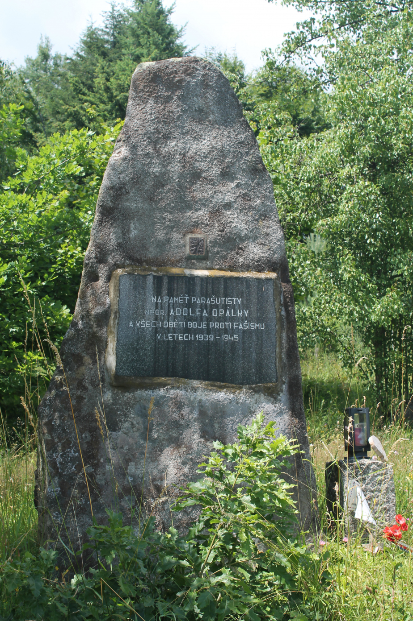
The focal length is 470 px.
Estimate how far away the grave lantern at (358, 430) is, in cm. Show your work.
Edges: (356, 407), (357, 459)
Physical span ~ 31.9 cm
Apparent span = sqrt((357 - 356)**2 + (459 - 407)**2) = 52 px
Depth = focal length * physical span / apparent span = 470 * 31.9 / 52 = 288.3 cm
